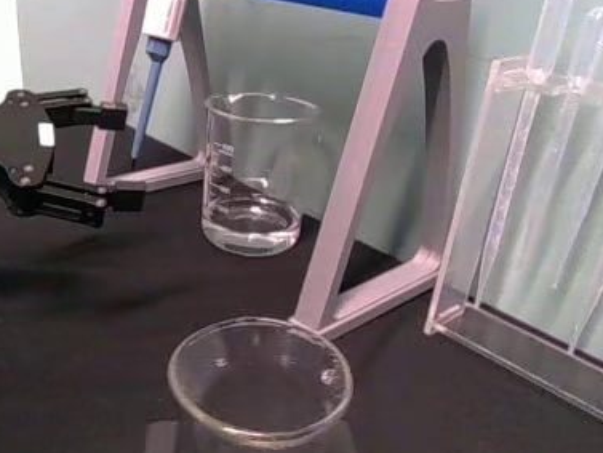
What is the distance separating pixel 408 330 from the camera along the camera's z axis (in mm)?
447

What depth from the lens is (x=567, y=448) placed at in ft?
1.18

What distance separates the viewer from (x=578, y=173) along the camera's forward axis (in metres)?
0.41

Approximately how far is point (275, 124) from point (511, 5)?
174mm

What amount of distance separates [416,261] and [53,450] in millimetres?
313

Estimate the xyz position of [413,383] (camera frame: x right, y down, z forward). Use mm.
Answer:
(67, 96, 392)

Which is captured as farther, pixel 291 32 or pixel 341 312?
pixel 291 32

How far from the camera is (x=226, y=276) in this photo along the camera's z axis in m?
0.48

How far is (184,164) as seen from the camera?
0.66m

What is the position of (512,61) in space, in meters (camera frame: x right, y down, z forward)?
(0.120, -0.095, 0.383)

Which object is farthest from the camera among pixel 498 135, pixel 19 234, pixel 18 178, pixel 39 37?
pixel 39 37

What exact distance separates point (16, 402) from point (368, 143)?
0.815 feet

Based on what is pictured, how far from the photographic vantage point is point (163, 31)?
479 millimetres

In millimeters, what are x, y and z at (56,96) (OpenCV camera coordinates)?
(-154, -82, 384)

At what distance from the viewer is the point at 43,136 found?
1.144ft

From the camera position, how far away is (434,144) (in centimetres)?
45.5

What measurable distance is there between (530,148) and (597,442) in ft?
0.58

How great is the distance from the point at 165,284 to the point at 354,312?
13.8 cm

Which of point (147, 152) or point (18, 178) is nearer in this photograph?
point (18, 178)

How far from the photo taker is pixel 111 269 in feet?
1.52

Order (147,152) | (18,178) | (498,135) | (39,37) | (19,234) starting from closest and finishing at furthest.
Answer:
(18,178)
(498,135)
(19,234)
(147,152)
(39,37)

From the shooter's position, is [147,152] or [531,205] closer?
[531,205]

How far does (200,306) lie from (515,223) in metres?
0.23
